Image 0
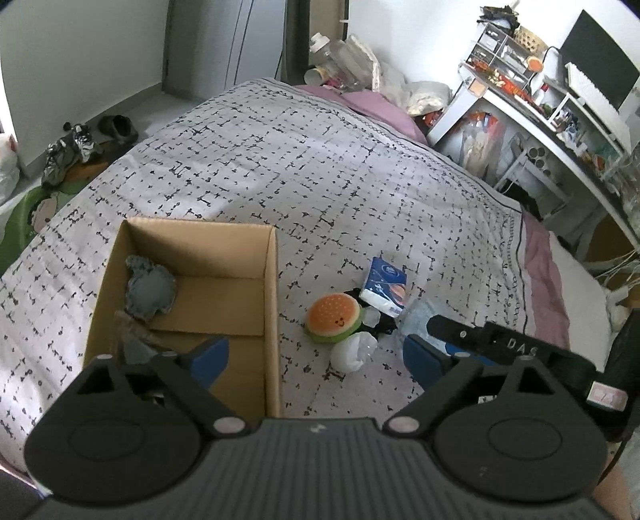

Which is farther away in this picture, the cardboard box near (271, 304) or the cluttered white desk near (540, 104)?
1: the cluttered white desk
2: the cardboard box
1
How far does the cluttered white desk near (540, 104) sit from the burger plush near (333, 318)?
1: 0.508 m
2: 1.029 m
2
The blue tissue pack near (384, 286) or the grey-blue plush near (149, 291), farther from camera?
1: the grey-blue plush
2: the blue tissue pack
2
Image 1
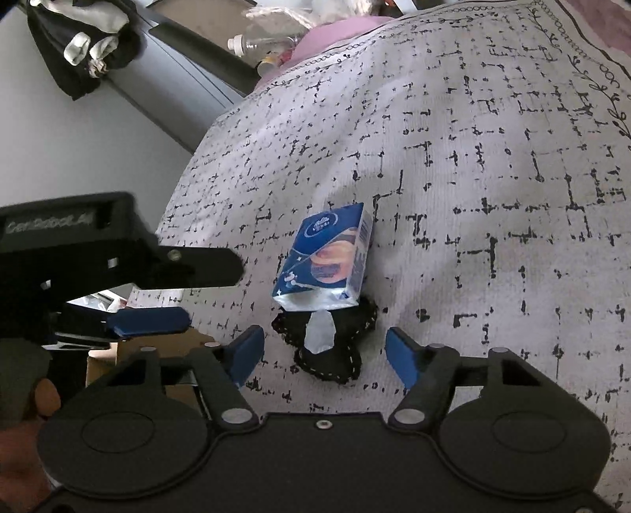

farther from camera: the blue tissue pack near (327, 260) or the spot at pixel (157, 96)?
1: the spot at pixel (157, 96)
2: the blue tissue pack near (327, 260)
1
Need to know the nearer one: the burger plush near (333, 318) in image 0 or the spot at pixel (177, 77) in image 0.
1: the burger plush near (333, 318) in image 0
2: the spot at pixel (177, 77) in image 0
1
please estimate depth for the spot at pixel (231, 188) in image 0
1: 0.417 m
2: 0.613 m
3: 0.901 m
1
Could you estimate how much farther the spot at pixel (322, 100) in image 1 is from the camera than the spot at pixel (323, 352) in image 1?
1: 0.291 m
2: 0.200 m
2
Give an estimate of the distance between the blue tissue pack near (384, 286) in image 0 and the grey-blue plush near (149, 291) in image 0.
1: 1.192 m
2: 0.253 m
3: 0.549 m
2
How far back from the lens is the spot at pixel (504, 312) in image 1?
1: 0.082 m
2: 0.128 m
2
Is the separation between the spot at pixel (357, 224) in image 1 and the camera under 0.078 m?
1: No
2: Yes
1
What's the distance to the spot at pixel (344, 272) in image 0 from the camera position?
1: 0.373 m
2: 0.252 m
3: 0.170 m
1
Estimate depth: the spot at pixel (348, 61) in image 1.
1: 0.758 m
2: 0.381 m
2
